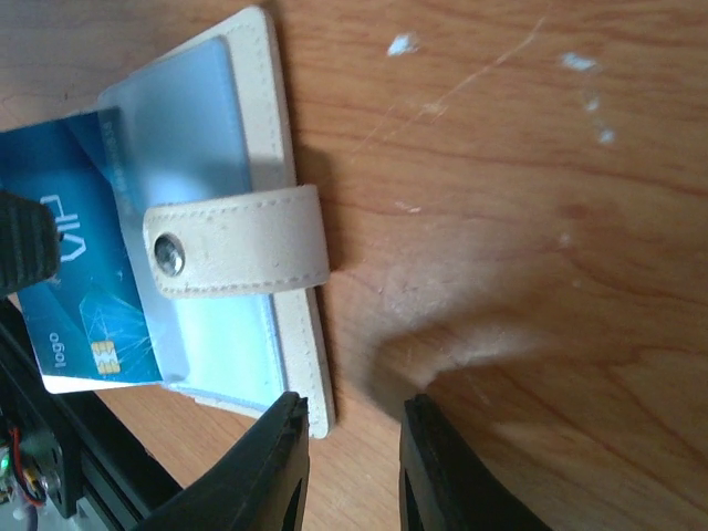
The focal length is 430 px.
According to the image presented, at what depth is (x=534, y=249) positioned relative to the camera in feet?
0.24

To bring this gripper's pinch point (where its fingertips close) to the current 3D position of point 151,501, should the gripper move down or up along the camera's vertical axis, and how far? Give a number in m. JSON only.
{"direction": "down", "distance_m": 0.082}

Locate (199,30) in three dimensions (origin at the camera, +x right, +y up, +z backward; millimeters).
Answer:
(-41, 62, -114)

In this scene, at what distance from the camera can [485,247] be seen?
0.08 metres

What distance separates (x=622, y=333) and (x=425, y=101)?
52mm

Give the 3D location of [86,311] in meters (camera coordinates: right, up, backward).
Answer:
(-0.087, -0.016, -0.140)

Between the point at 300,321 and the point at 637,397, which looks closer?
the point at 637,397

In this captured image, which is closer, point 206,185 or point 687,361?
point 687,361

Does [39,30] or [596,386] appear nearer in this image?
[596,386]

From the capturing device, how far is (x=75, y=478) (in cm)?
25.7

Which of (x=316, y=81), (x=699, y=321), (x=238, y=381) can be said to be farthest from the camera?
(x=238, y=381)

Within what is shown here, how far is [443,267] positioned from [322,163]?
0.119 feet

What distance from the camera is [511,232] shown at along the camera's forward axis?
7.6 cm

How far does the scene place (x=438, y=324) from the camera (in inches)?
3.49

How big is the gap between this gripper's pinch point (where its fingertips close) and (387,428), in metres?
0.01

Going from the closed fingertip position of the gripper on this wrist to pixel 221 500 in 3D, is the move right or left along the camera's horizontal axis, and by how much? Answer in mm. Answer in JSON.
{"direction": "left", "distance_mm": 18}

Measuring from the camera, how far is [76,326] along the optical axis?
14.2 centimetres

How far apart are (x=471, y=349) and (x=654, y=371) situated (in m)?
0.03

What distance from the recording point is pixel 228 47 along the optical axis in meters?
0.10

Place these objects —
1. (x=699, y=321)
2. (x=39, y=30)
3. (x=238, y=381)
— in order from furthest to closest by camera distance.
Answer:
(x=39, y=30)
(x=238, y=381)
(x=699, y=321)

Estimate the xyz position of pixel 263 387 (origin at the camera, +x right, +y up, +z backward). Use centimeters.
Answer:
(-2.4, -3.4, -11.8)

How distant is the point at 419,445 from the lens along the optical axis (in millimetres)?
73

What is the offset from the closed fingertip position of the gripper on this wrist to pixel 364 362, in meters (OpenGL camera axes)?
(0.001, 0.009, -0.007)

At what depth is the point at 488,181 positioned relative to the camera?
0.08 meters

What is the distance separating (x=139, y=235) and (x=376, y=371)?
0.276 ft

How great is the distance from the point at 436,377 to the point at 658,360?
4.0 centimetres

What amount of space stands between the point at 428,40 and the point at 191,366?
0.11 meters
